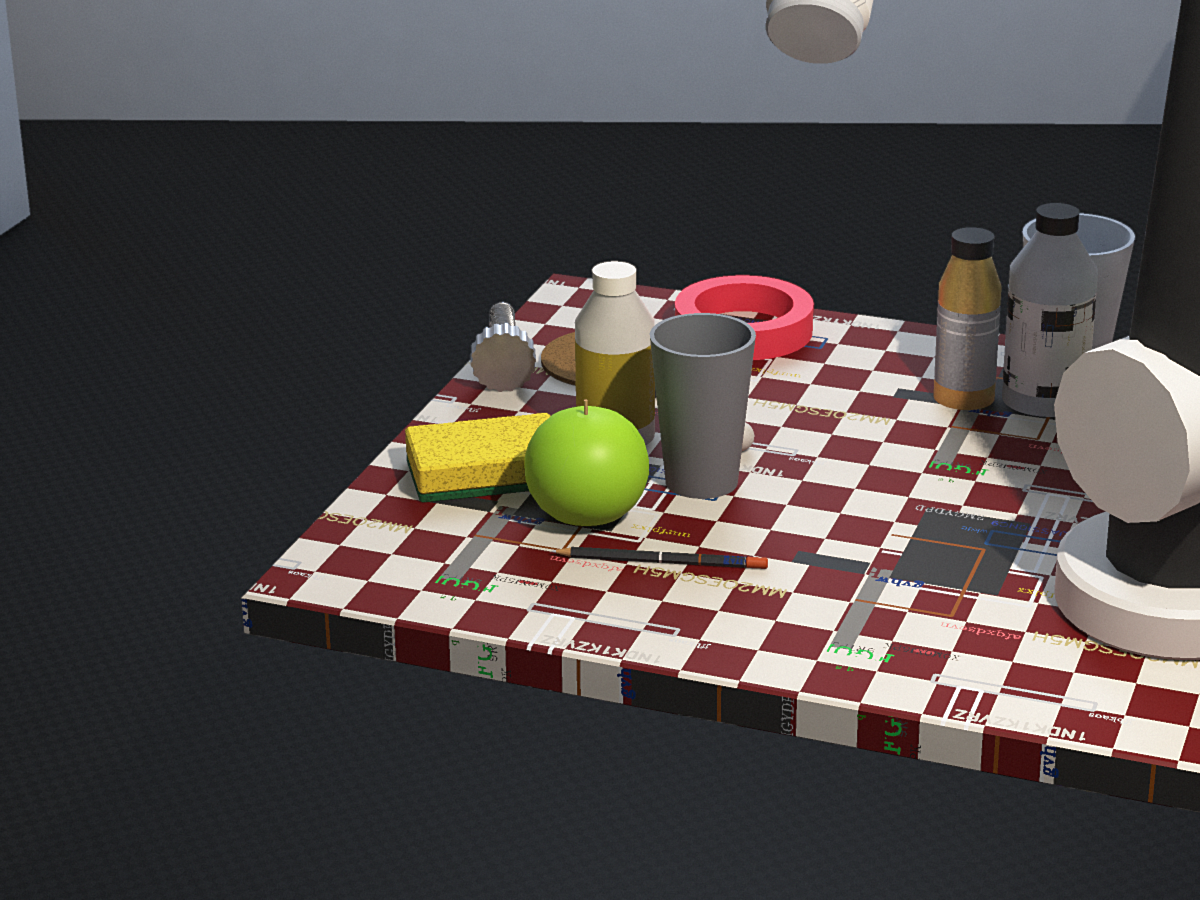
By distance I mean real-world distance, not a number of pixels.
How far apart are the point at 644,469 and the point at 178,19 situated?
2.857 m

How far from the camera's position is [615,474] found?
174.0cm

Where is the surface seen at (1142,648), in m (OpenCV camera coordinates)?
(0.329, 0.120, 1.620)

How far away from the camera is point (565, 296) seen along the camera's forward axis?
2123 millimetres

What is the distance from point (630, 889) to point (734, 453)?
34.02 inches

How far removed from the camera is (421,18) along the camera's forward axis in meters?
4.407

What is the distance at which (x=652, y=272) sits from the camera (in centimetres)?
390.1

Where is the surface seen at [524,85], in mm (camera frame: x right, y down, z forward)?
(-126, -608, 4452)

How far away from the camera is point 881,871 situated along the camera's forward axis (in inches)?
101.65

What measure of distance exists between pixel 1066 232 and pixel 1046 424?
0.457ft

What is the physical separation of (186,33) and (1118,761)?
10.458 feet

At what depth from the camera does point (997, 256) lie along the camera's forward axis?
3.940 m

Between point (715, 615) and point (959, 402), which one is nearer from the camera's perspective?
point (715, 615)

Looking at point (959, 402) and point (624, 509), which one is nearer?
point (624, 509)

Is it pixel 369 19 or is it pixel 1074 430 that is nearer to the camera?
pixel 1074 430

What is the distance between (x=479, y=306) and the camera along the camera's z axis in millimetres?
3798

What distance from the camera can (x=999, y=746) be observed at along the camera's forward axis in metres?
1.556
